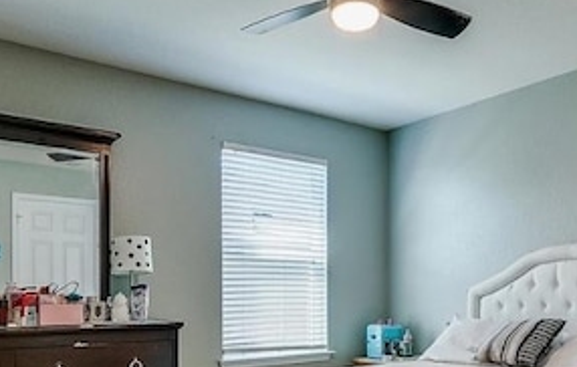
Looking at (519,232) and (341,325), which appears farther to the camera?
(341,325)

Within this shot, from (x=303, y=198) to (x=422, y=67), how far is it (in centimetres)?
146

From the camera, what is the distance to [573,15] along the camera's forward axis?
10.3 feet

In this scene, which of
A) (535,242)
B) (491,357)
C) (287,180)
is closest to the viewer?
(491,357)

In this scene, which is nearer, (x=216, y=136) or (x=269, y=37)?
(x=269, y=37)

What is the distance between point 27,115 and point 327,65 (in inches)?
69.7

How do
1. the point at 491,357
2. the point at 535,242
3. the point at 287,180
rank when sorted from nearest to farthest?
1. the point at 491,357
2. the point at 535,242
3. the point at 287,180

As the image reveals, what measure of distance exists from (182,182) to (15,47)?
1.21m

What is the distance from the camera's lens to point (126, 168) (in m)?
4.07

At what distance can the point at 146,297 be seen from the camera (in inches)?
149

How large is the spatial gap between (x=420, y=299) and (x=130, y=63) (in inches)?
106

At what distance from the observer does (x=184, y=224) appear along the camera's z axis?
13.9ft

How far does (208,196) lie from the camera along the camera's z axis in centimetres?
437

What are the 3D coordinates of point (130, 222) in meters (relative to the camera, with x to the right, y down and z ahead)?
(-0.99, 0.27, 4.04)

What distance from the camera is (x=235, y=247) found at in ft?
14.7

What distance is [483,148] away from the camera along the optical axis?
4.42m

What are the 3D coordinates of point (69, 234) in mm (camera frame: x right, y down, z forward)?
(-1266, 319, 3763)

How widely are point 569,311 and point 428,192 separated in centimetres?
160

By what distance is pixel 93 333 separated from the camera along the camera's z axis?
331 cm

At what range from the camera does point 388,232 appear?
5.19m

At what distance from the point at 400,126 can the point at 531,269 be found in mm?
1799

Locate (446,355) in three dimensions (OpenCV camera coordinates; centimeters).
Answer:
(97, 105, 359)

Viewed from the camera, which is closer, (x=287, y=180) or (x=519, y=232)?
(x=519, y=232)
